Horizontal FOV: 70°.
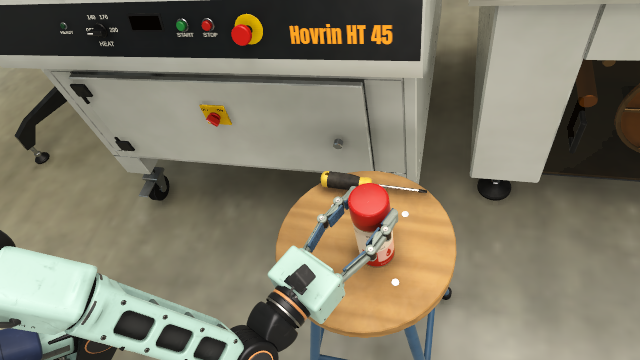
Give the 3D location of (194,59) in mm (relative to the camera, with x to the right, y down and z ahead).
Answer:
(-277, -266, 1006)

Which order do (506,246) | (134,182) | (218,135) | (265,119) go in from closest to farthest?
1. (265,119)
2. (218,135)
3. (506,246)
4. (134,182)

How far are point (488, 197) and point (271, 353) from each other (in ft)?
3.744

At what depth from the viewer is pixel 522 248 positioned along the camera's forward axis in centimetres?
142.5

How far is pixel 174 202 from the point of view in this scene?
5.828 ft

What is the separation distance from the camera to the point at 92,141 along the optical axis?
207.1cm

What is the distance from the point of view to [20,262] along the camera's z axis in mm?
448

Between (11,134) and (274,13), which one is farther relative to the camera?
(11,134)

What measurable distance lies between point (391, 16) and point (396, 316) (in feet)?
1.755

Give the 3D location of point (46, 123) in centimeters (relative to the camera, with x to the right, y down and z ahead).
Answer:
(-132.5, -27.4, 220.6)

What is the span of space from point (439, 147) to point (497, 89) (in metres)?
0.598

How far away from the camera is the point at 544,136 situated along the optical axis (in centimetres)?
121.6

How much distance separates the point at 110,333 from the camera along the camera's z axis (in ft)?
1.583

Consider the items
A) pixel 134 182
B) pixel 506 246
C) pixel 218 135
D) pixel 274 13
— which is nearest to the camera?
pixel 274 13

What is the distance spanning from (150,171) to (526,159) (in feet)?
4.080

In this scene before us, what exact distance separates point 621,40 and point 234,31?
2.614 feet

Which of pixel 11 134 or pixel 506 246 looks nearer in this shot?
pixel 506 246

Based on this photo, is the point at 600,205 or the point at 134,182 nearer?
the point at 600,205

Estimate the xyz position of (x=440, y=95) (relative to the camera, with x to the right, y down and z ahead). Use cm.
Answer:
(49.5, -34.7, 187.0)

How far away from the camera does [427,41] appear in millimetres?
944

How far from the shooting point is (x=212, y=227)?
5.496ft

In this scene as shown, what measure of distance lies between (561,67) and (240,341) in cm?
91.5

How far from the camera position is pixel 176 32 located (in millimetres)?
977
